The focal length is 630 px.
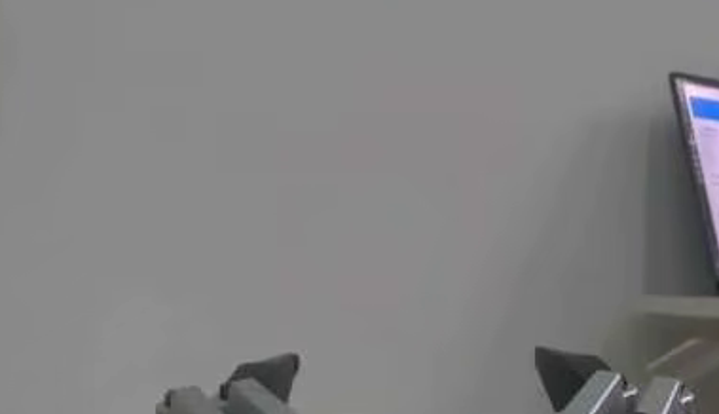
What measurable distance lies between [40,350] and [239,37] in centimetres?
34.5

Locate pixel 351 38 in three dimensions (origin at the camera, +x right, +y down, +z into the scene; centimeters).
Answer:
(-0.7, -17.2, 65.1)

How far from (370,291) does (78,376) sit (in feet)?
0.921

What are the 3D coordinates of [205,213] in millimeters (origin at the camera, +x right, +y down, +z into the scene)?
(-146, 7, 610)

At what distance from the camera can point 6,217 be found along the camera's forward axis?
22.83 inches

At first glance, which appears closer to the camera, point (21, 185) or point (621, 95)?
point (21, 185)

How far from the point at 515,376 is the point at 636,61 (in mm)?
387

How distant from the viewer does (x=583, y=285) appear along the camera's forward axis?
67.0 centimetres

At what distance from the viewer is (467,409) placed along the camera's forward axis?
2.078ft

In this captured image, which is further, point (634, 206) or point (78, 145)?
point (634, 206)

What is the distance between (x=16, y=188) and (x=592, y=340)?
1.944 ft

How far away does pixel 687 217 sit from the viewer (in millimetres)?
698

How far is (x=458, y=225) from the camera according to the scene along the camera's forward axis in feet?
2.147

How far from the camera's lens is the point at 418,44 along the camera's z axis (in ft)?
2.179

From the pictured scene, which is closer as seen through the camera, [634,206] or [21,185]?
[21,185]

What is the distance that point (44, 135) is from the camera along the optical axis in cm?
59.0

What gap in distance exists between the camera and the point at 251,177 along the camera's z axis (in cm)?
62.1

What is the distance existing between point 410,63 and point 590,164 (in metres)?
0.231

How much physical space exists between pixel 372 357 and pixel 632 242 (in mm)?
321

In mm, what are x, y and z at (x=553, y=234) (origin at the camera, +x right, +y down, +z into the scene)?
(212, 30, 671)

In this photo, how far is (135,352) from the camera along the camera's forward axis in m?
0.589
